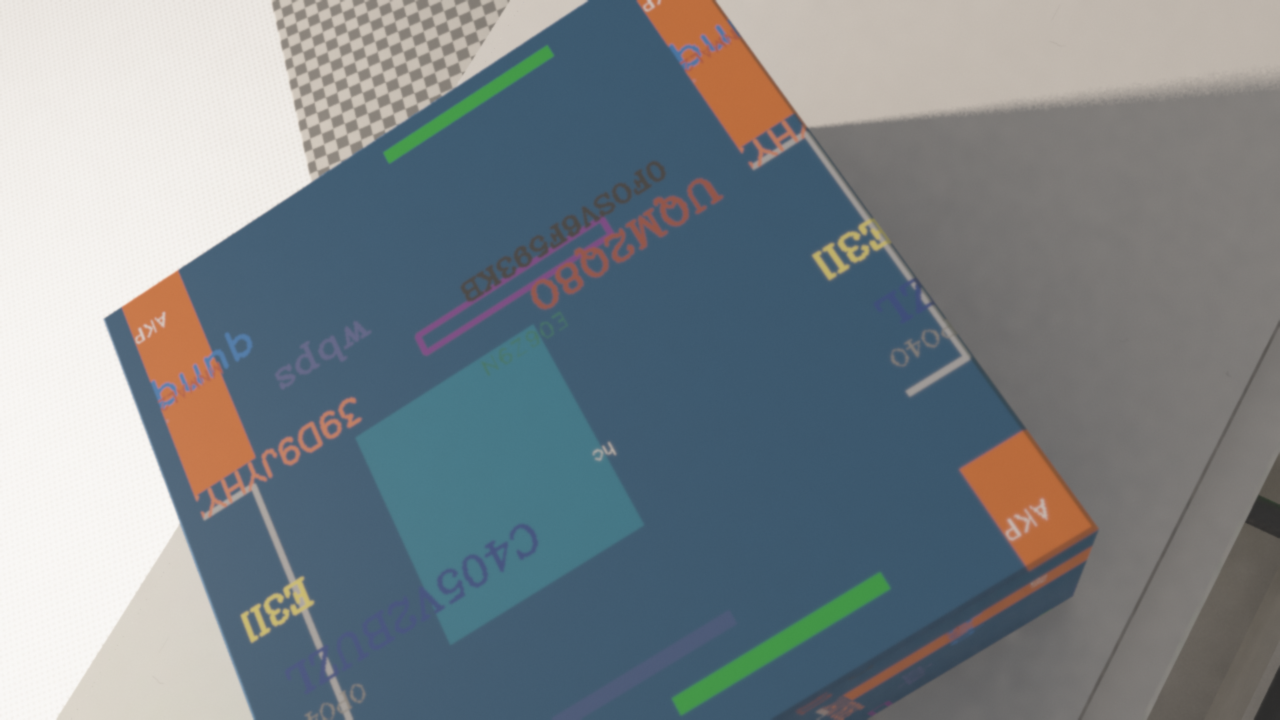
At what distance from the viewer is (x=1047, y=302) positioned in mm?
277

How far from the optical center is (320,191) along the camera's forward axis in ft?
0.798

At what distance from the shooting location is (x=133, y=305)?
0.247 m

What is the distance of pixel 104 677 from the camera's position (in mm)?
312

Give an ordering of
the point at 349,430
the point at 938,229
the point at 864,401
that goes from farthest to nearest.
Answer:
the point at 938,229
the point at 349,430
the point at 864,401

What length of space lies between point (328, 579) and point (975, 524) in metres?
0.110

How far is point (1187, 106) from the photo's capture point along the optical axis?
11.13 inches

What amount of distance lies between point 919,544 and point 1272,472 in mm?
355

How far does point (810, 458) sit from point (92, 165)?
6.404 feet

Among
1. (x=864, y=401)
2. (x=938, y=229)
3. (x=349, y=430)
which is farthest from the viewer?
(x=938, y=229)

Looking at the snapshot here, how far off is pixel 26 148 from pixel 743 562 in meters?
2.057

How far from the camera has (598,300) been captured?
8.64 inches

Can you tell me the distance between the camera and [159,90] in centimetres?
192.9

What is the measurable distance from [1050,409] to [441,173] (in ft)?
0.456

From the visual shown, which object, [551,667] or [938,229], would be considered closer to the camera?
[551,667]

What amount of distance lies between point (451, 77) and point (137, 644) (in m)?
0.721

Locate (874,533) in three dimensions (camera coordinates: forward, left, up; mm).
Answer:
(194, -37, -27)

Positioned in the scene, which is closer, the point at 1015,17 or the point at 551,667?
the point at 551,667

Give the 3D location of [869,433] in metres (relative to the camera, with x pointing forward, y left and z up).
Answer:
(0.199, -0.037, -0.012)

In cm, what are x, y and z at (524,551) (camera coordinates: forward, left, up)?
(20.9, 1.9, -3.2)

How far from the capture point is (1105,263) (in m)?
0.277

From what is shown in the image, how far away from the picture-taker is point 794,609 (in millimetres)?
194
